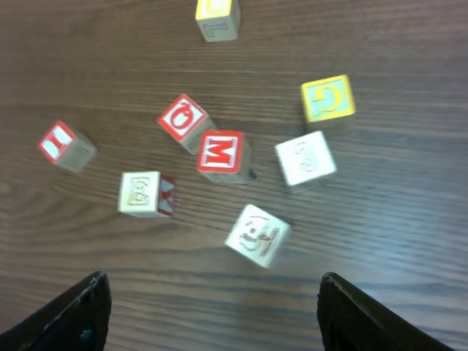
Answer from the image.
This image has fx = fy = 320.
1. I'd like the distance from the camera to the red-faced block at <225, 155>.
1) 2 centimetres 2) 5 centimetres 3) 10 centimetres 4) 22 centimetres
4) 22 centimetres
2. At what distance from the camera does the white-faced cube at <259, 233> appear?
1) 11 centimetres 2) 33 centimetres 3) 19 centimetres
3) 19 centimetres
3. Before I do anything, I need to know how wide the white-faced cube at <259, 233> is.
3 centimetres
4. How far is the white-faced cube at <259, 233> away from the yellow-faced cube at <327, 93>?
1) 21 centimetres 2) 41 centimetres 3) 83 centimetres 4) 10 centimetres
4) 10 centimetres
5. Teleop here, how wide is the yellow-faced cube at <327, 93> so I can set the jaws?
3 centimetres
6. how far away is the yellow-faced cube at <327, 93> from the camera in this shot
1) 21 centimetres 2) 11 centimetres
1) 21 centimetres
